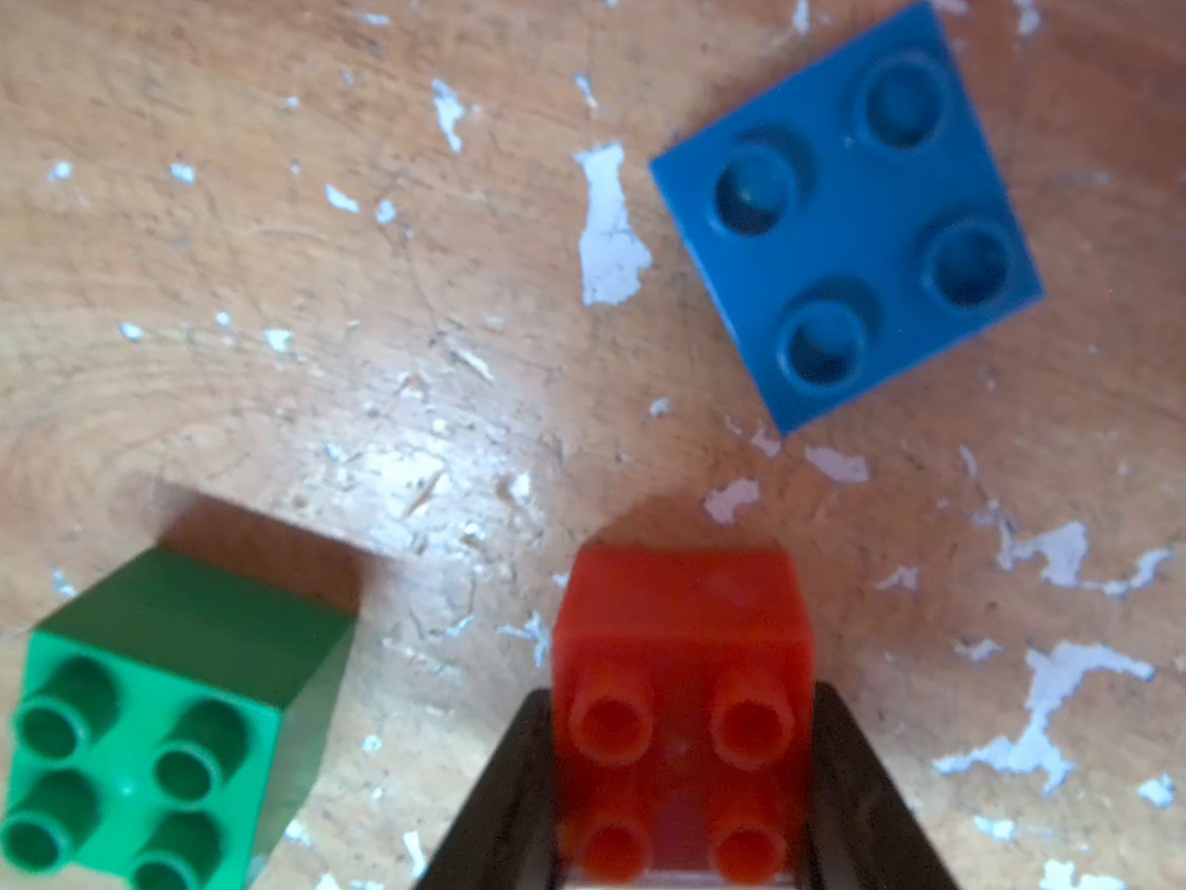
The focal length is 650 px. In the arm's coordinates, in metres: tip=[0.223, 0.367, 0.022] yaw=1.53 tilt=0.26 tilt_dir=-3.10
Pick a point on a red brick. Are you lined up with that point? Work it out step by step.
Red brick: at (678, 640)
Spot straight below the gripper: (686, 723)
Gap right in the picture ≈ -0.001 m
Gap up in the picture ≈ 0.023 m
Picture right, in the arm's axes = (cos(yaw), sin(yaw)) = (cos(1.53), sin(1.53)) = (0.041, 0.999)
Picture up, in the arm's axes = (-sin(yaw), cos(yaw)) = (-0.999, 0.041)
Move = gap right × picture right + gap up × picture up = -0.001 × (0.041, 0.999) + 0.023 × (-0.999, 0.041) = (-0.023, 0.000) m
Goal = tip + move = (0.223, 0.367) + (-0.023, 0.000) = (0.200, 0.367) m
Distance to move = √((-0.023)² + 0.000²) = 0.023 m
Lined up (within 0.02 m)? 0.023 ≥ 0.02, so no
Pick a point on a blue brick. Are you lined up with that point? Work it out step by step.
Blue brick: at (846, 219)
Spot straight below the gripper: (686, 723)
Gap right in the picture ≈ 0.017 m
Gap up in the picture ≈ 0.068 m
Picture right, in the arm's axes = (cos(yaw), sin(yaw)) = (cos(1.53), sin(1.53)) = (0.041, 0.999)
Picture up, in the arm's axes = (-sin(yaw), cos(yaw)) = (-0.999, 0.041)
Move = gap right × picture right + gap up × picture up = 0.017 × (0.041, 0.999) + 0.068 × (-0.999, 0.041) = (-0.067, 0.020) m
Goal = tip + move = (0.223, 0.367) + (-0.067, 0.020) = (0.156, 0.387) m
Distance to move = √((-0.067)² + 0.020²) = 0.070 m
Lined up (within 0.02 m)? 0.070 ≥ 0.02, so no
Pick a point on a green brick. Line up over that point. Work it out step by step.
Green brick: at (178, 720)
Spot straight below the gripper: (686, 723)
Gap right in the picture ≈ -0.063 m
Gap up in the picture ≈ 0.011 m
Picture right, in the arm's axes = (cos(yaw), sin(yaw)) = (cos(1.53), sin(1.53)) = (0.041, 0.999)
Picture up, in the arm's axes = (-sin(yaw), cos(yaw)) = (-0.999, 0.041)
Move = gap right × picture right + gap up × picture up = -0.063 × (0.041, 0.999) + 0.011 × (-0.999, 0.041) = (-0.014, -0.062) m
Goal = tip + move = (0.223, 0.367) + (-0.014, -0.062) = (0.209, 0.305) m
Distance to move = √((-0.014)² + (-0.062)²) = 0.064 m
Lined up to begin with (within 0.02 m)? 0.064 ≥ 0.02, so no
